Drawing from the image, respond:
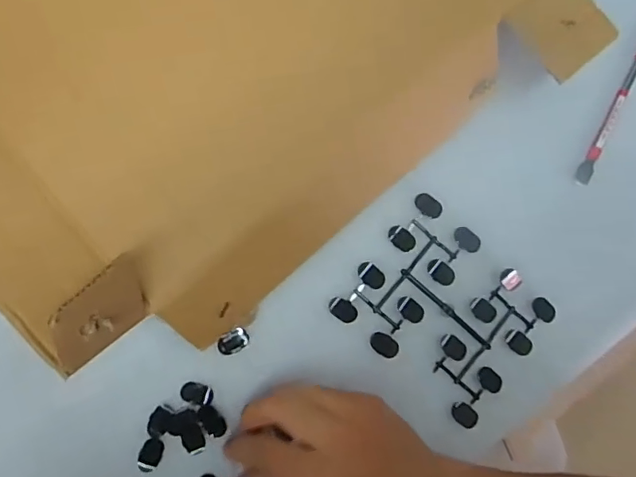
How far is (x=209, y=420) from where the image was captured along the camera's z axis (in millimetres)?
335

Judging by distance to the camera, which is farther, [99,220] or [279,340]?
[279,340]

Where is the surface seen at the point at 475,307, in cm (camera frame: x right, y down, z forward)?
(10.5, 4.6, 36.0)

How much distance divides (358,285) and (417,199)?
7.0cm

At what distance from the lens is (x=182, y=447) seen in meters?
0.33

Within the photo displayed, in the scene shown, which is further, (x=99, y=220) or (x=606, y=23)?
(x=606, y=23)

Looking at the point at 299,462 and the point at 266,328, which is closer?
the point at 299,462

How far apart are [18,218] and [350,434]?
0.681 feet

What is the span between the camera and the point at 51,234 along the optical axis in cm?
28.7

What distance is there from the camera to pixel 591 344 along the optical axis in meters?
0.61

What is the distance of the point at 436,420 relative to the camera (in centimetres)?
34.9

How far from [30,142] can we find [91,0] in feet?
0.33

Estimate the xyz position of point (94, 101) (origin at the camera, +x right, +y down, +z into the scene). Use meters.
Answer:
(-0.134, -0.082, 0.326)

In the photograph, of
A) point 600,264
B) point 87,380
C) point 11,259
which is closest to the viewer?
point 11,259

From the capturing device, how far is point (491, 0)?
0.33m

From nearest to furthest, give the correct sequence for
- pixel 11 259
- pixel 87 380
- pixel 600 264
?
pixel 11 259 < pixel 87 380 < pixel 600 264

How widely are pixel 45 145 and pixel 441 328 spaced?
263 mm

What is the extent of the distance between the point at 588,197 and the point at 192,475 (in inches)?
17.55

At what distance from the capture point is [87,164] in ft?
1.02

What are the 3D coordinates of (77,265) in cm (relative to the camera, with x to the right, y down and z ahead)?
(-12.6, 1.4, 28.5)

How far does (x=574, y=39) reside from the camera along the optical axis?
33.6 centimetres

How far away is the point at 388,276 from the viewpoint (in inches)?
13.93

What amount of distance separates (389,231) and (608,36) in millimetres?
180
